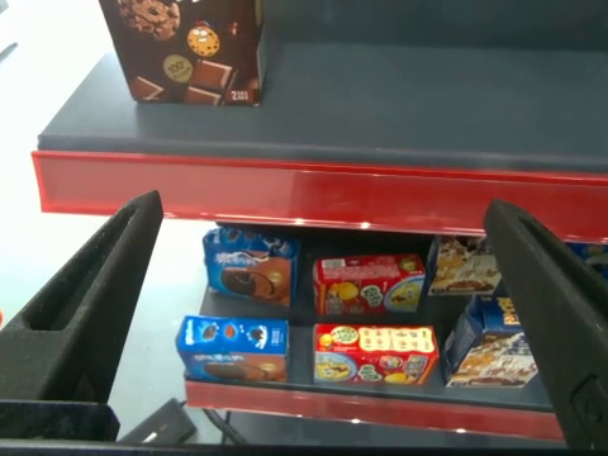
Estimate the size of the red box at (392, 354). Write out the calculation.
Real size: about 14.4 cm
Edge pixels: (315, 353), (437, 355)
Size in pixels = sqrt((437 - 315)^2 + (355 - 353)^2) = 122 px
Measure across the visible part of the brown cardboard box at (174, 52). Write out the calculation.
Real size: about 8.8 cm
Edge pixels: (117, 52), (257, 52)
Size in pixels = 257 - 117 = 140 px
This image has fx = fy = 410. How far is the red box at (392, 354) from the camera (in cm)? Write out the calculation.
Depth = focal length * real size / size in pixels = 410 * 14.4 / 122 = 48.4 cm
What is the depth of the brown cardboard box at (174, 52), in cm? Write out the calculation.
Depth = focal length * real size / size in pixels = 410 * 8.8 / 140 = 25.8 cm
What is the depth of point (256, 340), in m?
0.501
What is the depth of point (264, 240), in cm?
58.7
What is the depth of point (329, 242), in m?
0.619
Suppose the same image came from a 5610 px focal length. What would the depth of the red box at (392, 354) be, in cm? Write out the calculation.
Depth = focal length * real size / size in pixels = 5610 * 14.4 / 122 = 662.2 cm
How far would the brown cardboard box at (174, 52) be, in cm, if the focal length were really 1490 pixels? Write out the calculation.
Depth = focal length * real size / size in pixels = 1490 * 8.8 / 140 = 93.7 cm
